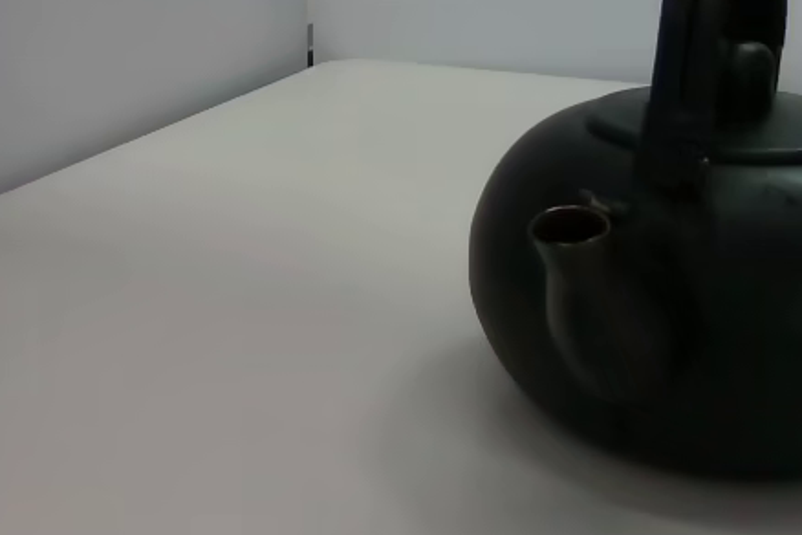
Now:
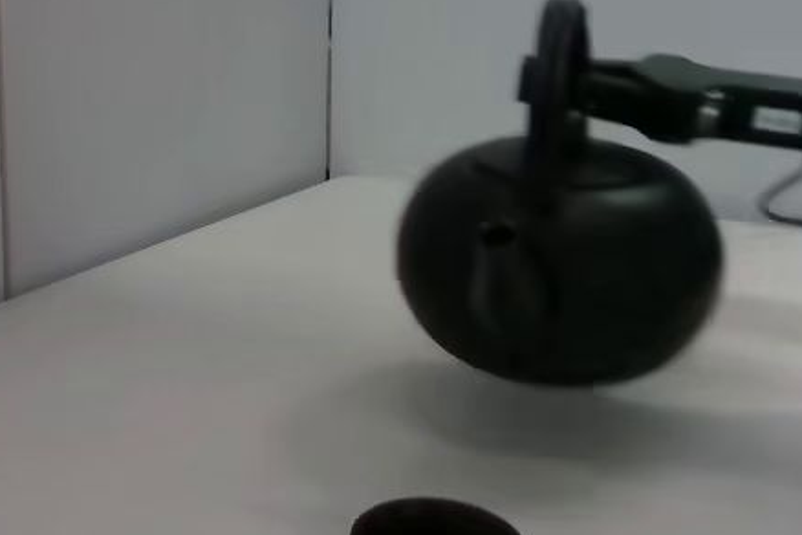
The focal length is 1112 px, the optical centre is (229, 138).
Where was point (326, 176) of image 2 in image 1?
[310, 61]
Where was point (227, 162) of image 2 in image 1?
[185, 50]
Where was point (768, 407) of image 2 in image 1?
out of view
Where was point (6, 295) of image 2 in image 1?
out of view
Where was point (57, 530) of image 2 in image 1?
out of view
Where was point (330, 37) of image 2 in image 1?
out of view
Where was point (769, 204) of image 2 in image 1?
out of view
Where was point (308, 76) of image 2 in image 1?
out of view
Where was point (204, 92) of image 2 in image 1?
out of view
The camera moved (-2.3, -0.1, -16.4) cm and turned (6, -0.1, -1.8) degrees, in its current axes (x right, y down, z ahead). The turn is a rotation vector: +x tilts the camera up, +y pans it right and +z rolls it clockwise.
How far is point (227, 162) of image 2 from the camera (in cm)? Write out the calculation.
Match in image 1: (185, 50)
Lens distortion: small
Corrected for the turn = (185, 50) rotated by (-6, 0.1, 1.8) degrees = (188, 165)
Parallax in x = 188 - 227 = -39 px
Pixels from centre = 188 - 229 = -41 px
Depth = (focal length * move right - pixels from centre * move ahead) / parallax = (1112 * (-2.3) - (-41) * (-16.4)) / (-39) = (-2557.6 - 672.4) / (-39) = -3230 / (-39) = 82.8 cm
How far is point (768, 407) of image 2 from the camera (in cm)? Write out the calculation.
Match in image 1: out of view, so can't triangulate
Estimated depth ~ 49.1 cm
